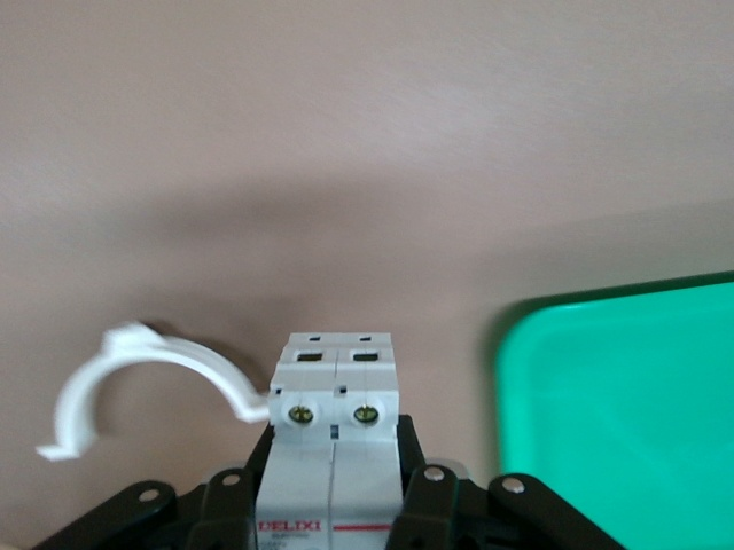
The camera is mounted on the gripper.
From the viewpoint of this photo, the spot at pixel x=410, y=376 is 0.290 m away.
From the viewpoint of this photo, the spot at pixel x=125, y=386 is 0.288 m away.
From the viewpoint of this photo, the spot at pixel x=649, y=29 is 0.240 m away.
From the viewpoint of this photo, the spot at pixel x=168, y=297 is 0.273 m away.
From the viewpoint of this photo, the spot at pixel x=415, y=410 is 0.296 m away.
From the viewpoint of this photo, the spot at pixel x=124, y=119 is 0.246 m away.
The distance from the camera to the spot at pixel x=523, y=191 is 0.261 m.
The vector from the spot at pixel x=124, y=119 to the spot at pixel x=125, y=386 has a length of 0.167 m.
